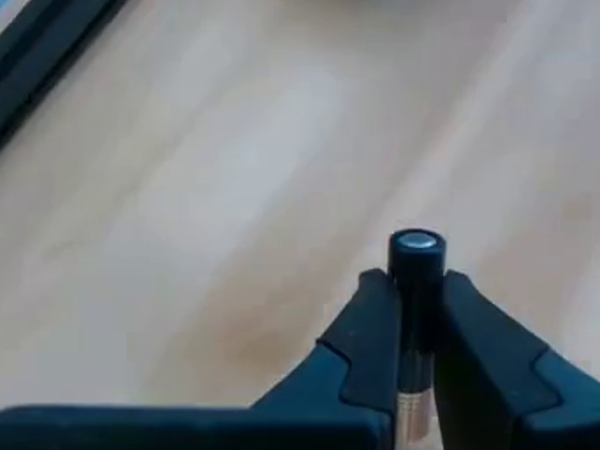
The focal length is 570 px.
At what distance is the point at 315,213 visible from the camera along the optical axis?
0.239 meters

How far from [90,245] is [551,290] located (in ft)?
0.637

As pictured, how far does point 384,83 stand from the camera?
249mm

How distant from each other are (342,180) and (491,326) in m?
0.165

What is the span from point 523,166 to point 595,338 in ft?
0.271

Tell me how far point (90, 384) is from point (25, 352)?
2.7 centimetres

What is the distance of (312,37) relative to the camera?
0.248m

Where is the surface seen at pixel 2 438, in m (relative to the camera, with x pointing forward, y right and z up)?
(0.037, -0.018, -0.013)

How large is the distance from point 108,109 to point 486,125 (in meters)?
0.163

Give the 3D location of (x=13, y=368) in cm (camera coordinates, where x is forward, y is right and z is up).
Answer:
(22.2, -10.6, -5.3)

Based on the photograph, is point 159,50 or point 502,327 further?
point 159,50

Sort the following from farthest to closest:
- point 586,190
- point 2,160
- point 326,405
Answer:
point 586,190, point 2,160, point 326,405

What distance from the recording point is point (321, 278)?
23.6cm

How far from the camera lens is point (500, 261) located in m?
0.244

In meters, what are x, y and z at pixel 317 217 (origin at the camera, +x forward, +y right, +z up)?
(0.239, 0.008, 0.003)

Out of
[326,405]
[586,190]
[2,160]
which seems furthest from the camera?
[586,190]

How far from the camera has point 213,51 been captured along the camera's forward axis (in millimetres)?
244

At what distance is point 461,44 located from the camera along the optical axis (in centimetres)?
25.5

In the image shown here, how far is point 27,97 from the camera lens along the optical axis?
9.00 inches

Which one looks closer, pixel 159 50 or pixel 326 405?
pixel 326 405

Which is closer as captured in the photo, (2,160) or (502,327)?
(502,327)

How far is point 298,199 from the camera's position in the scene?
23.9 centimetres
